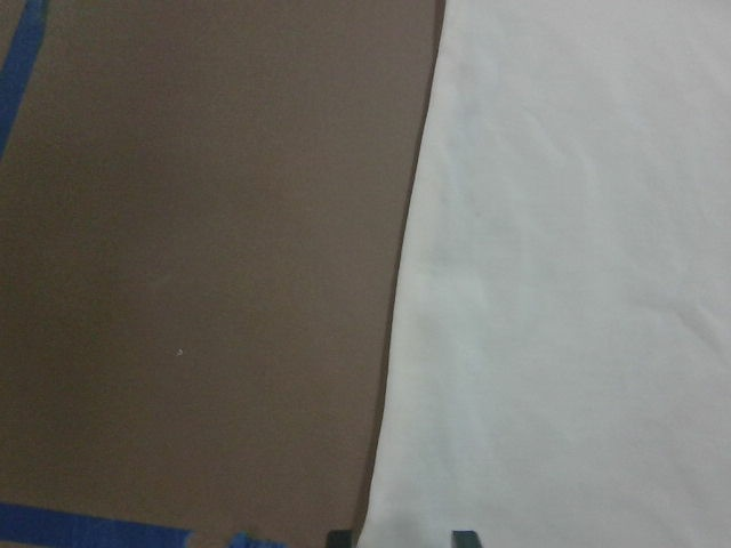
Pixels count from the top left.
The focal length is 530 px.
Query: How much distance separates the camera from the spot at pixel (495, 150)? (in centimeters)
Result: 19 centimeters
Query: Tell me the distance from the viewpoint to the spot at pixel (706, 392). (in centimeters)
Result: 18 centimeters
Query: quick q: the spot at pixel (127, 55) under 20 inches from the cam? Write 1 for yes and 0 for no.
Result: 1
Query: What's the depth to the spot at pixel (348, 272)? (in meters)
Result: 0.18 meters
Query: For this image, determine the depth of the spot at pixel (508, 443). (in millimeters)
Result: 171 millimeters
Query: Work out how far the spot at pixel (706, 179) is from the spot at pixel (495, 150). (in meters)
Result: 0.08 meters
